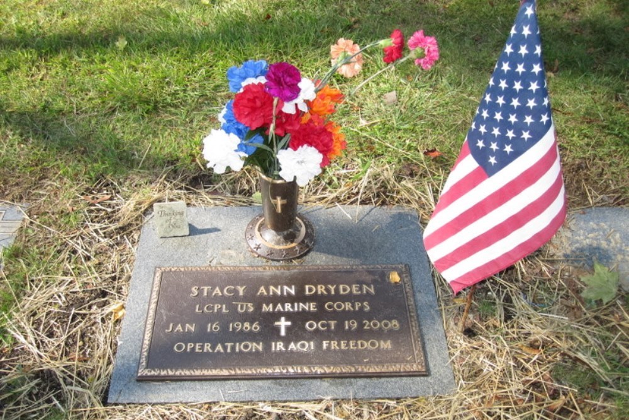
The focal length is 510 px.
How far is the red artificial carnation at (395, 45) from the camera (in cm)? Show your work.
Endpoints: (396, 29), (390, 63)
Actual size ≈ 14.1 cm
Apparent size = sqrt((396 - 390)^2 + (63 - 29)^2) = 35 px
Distance = focal length * actual size / apparent size = 510 * 14.1 / 35 = 205.5 cm
